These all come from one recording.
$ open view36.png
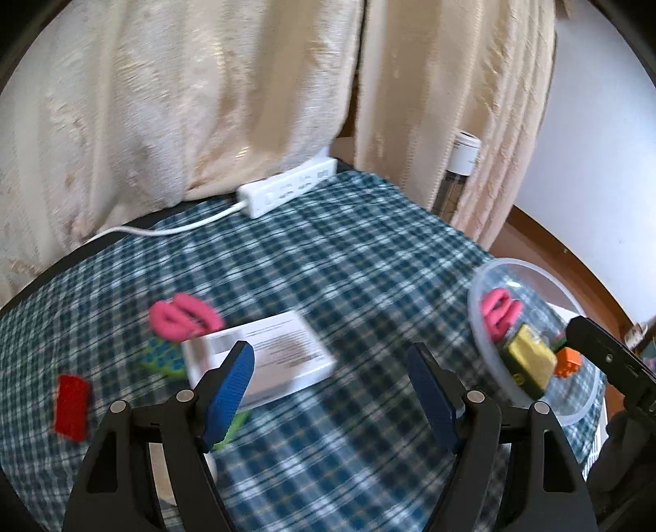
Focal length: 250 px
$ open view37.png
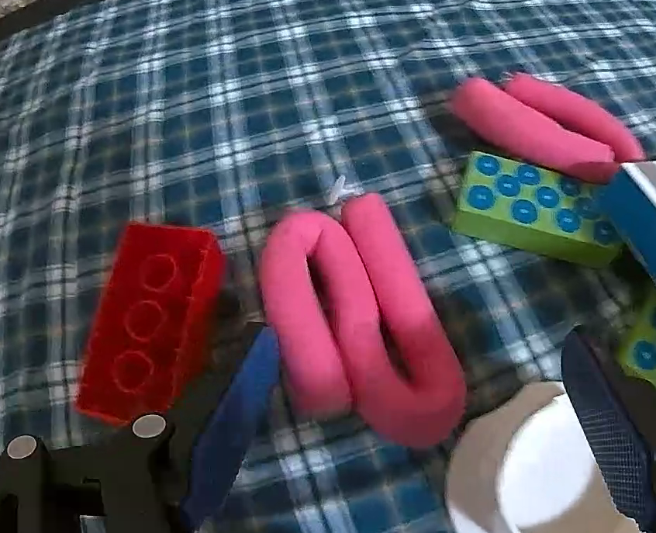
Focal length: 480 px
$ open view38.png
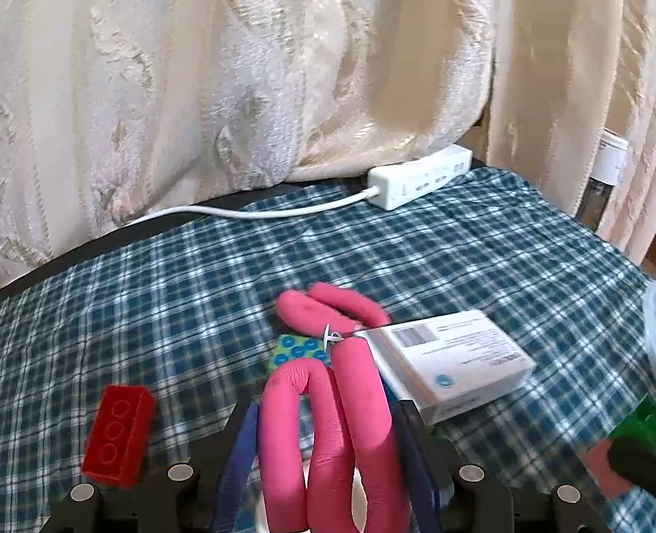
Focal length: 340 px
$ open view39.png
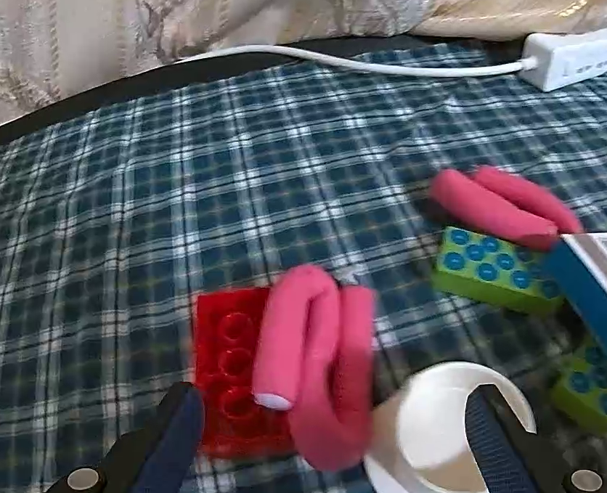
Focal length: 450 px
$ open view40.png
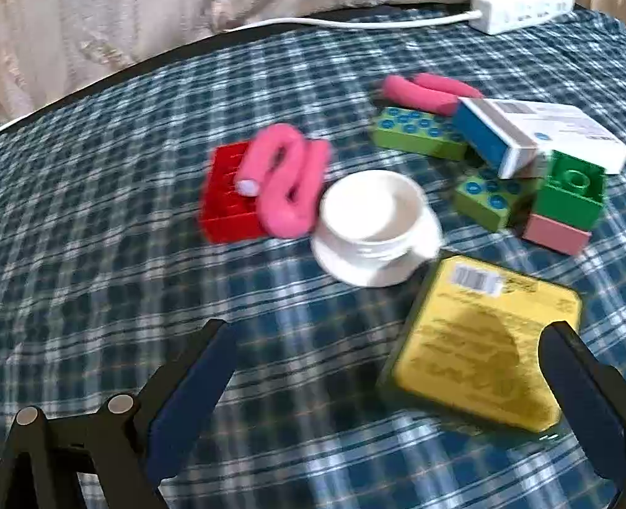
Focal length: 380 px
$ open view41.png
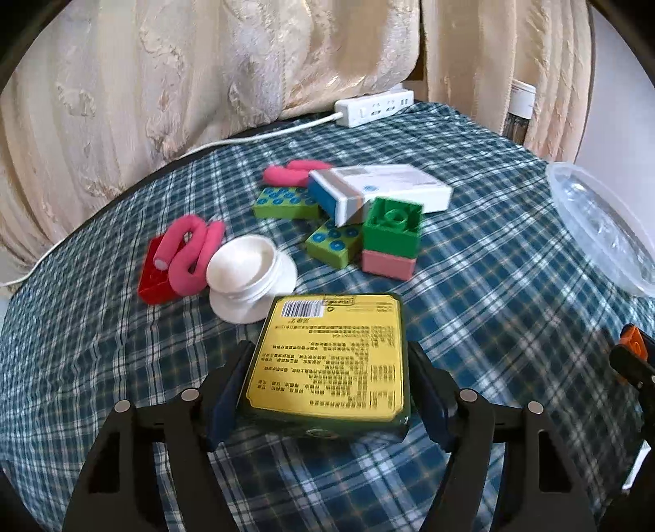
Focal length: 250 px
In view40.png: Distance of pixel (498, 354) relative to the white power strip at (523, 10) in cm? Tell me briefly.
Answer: It's about 41.5 cm.
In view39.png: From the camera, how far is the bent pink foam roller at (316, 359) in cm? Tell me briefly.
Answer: Roughly 15.5 cm.
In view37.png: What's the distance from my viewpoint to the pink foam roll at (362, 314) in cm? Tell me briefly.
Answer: Close to 13.3 cm.
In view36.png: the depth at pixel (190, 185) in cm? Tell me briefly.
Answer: The camera is 32.2 cm from pixel (190, 185).
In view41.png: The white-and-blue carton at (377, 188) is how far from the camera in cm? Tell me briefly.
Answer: Maybe 16.7 cm.
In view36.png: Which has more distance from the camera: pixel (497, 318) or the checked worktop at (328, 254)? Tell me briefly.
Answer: the checked worktop at (328, 254)
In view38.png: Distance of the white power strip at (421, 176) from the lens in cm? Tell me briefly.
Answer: About 39.3 cm.
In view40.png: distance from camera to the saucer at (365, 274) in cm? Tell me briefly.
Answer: Roughly 18.0 cm.
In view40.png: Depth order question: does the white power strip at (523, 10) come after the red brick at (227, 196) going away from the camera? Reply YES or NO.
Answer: YES
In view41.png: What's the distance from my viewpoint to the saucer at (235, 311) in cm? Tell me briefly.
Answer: It's 15.4 cm away.
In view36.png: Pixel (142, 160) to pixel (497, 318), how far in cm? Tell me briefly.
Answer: Roughly 46.0 cm.
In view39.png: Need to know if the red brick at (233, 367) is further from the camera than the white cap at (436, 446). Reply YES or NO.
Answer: YES
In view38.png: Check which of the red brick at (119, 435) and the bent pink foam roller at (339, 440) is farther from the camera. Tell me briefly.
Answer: The red brick is the farther one.
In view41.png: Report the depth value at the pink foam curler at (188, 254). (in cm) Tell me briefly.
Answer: Around 17.1 cm.
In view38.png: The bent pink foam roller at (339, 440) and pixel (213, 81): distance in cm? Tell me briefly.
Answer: Close to 30.8 cm.
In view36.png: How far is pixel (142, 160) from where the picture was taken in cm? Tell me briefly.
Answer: I'd estimate 22.9 cm.
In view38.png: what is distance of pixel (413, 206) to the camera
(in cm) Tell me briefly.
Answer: That's 38.9 cm.
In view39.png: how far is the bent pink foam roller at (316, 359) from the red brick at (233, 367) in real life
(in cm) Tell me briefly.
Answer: It's about 3.1 cm.
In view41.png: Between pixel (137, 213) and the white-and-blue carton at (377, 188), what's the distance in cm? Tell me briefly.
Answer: About 31.8 cm apart.
